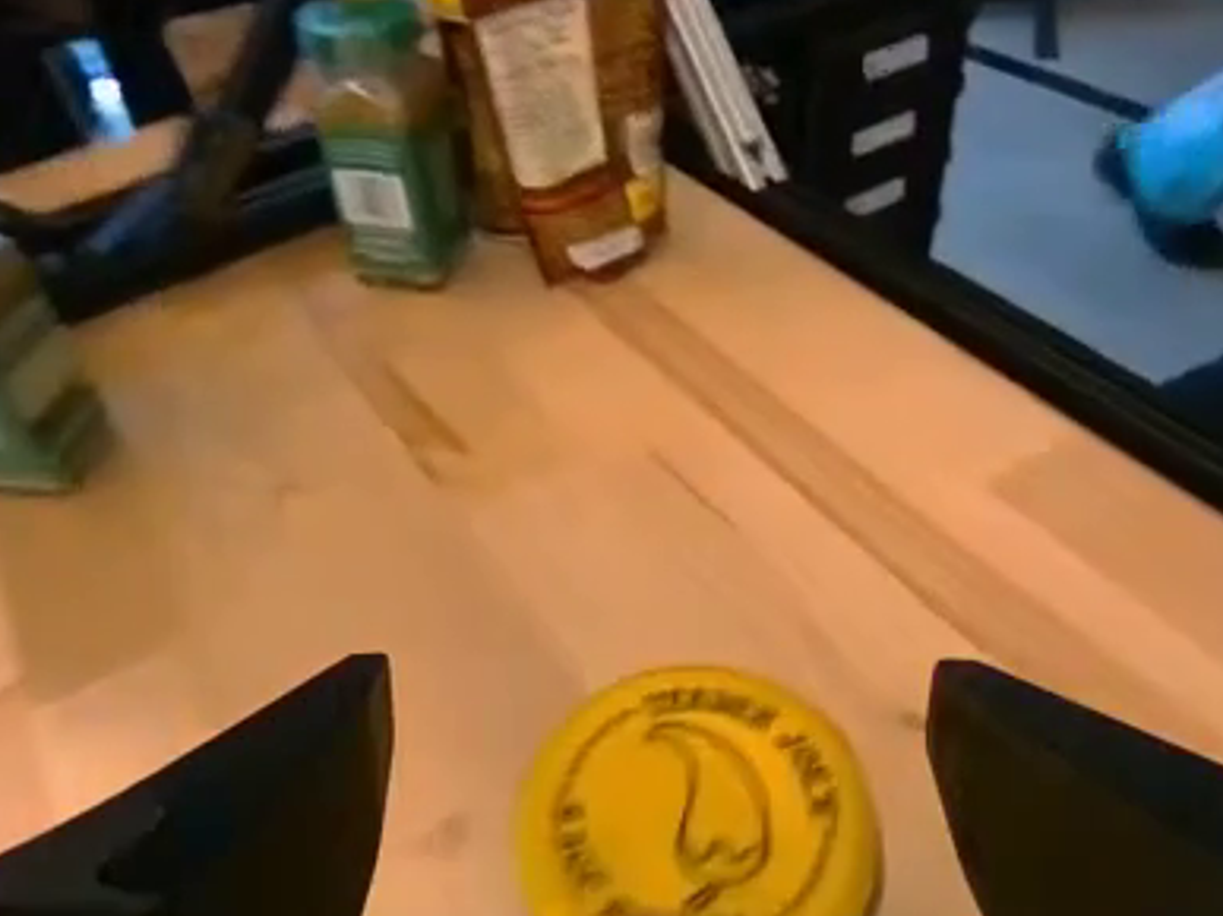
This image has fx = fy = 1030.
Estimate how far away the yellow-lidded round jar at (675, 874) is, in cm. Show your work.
True size: about 4.6 cm
Endpoints: (519, 874), (880, 874)
Apparent size = 880 - 519 = 361 px
Depth = focal length * true size / apparent size = 1030 * 4.6 / 361 = 13.1 cm
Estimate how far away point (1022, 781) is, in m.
0.09
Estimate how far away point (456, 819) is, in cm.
25.8
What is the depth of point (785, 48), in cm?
54.3
